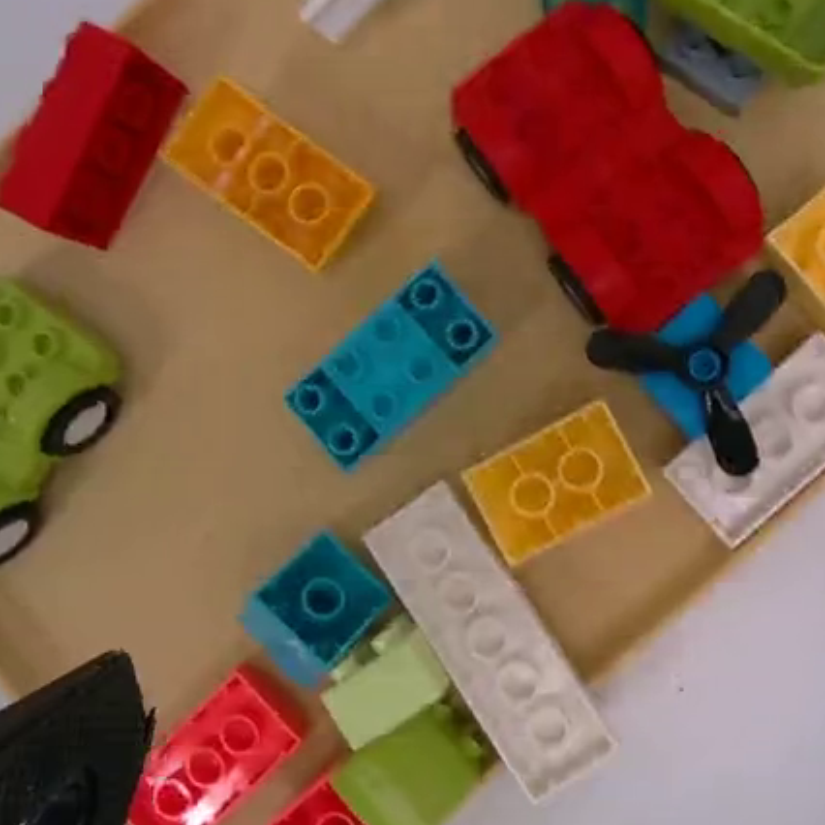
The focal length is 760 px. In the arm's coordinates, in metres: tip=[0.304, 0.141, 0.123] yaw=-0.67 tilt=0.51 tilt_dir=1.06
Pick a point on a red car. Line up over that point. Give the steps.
Red car: pixel (643, 206)
Spot straight below the gripper: (550, 551)
Error right in the picture ≈ 0.029 m
Error up in the picture ≈ 0.101 m
Picture right, in the arm's axes = (cos(yaw), sin(yaw)) = (cos(-0.67), sin(-0.67)) = (0.784, -0.621)
Picture up, in the arm's axes = (-sin(yaw), cos(yaw)) = (0.621, 0.784)
Move = error right × picture right + error up × picture up = 0.029 × (0.784, -0.621) + 0.101 × (0.621, 0.784) = (0.085, 0.061) m
Goal = tip + move = (0.304, 0.141) + (0.085, 0.061) = (0.389, 0.202) m
Length of the move = √(0.085² + 0.061²) = 0.105 m
Lined up already (within 0.02 m)? 0.105 ≥ 0.02, so no
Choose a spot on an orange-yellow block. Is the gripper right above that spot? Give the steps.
Orange-yellow block: pixel (287, 186)
Spot straight below the gripper: (550, 551)
Error right in the picture ≈ -0.080 m
Error up in the picture ≈ 0.112 m
Picture right, in the arm's axes = (cos(yaw), sin(yaw)) = (cos(-0.67), sin(-0.67)) = (0.784, -0.621)
Picture up, in the arm's axes = (-sin(yaw), cos(yaw)) = (0.621, 0.784)
Move = error right × picture right + error up × picture up = -0.080 × (0.784, -0.621) + 0.112 × (0.621, 0.784) = (0.007, 0.137) m
Goal = tip + move = (0.304, 0.141) + (0.007, 0.137) = (0.311, 0.278) m
Length of the move = √(0.007² + 0.137²) = 0.137 m
Lined up (within 0.02 m)? 0.137 ≥ 0.02, so no
